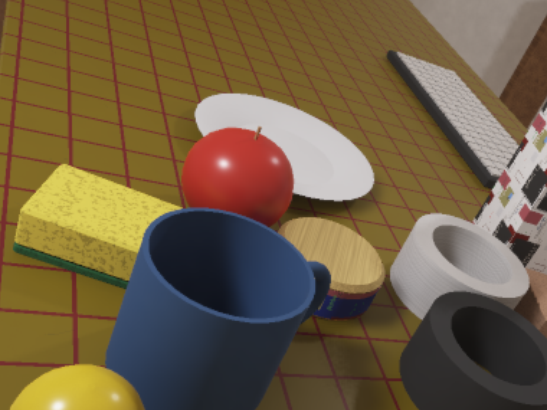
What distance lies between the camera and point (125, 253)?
434mm

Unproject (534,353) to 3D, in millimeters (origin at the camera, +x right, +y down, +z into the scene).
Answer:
(187, 106, 467)

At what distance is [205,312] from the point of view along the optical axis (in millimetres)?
331

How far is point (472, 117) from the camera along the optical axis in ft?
3.129

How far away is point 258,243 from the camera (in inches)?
16.24

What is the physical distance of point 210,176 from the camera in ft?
1.619

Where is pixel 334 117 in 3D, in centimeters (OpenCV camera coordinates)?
(7.1, -10.1, 80.4)

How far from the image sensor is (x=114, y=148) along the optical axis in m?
0.580

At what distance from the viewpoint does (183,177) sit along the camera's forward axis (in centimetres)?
51.5

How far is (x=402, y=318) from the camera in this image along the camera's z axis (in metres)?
0.522

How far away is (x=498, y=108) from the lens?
110.4 centimetres

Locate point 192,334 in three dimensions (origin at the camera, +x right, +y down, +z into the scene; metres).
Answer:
(-0.038, 0.062, 0.339)
